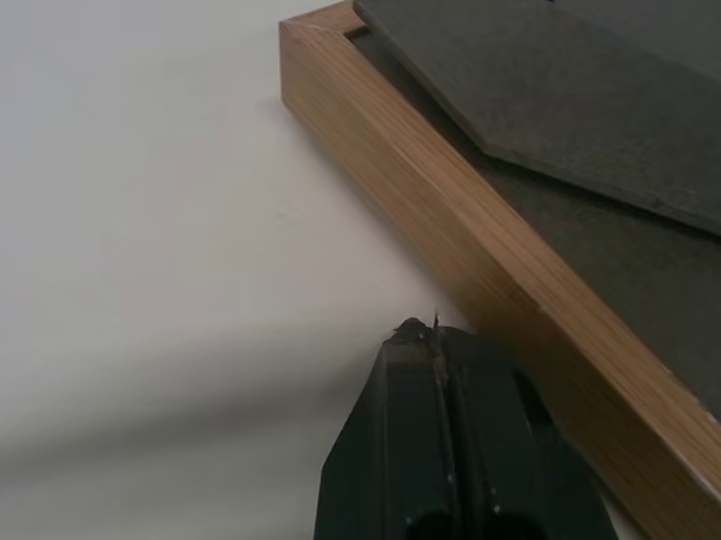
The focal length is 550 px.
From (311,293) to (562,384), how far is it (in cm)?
4.8

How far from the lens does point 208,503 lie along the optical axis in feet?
0.282

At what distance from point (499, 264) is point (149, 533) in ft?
0.225

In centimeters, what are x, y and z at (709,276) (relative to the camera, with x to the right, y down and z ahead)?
(6.2, 0.1, 9.4)

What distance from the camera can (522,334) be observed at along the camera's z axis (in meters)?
0.088

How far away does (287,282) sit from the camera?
10.7 cm

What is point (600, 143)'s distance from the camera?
10.0 centimetres

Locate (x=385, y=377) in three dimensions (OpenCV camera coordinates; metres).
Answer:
(0.003, 0.014, 0.073)

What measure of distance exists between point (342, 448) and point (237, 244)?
0.184 feet

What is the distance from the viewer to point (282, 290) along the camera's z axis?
0.106 metres

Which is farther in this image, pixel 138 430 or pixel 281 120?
pixel 281 120

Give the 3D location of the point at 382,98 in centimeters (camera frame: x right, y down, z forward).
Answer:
(0.4, -3.1, 10.2)

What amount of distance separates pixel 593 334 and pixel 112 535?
80 millimetres

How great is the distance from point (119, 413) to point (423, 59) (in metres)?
0.083

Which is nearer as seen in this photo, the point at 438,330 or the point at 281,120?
the point at 438,330

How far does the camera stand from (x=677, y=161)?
102mm

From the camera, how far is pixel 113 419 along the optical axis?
92mm

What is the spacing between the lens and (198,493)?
0.087 m

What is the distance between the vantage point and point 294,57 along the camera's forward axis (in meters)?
0.115
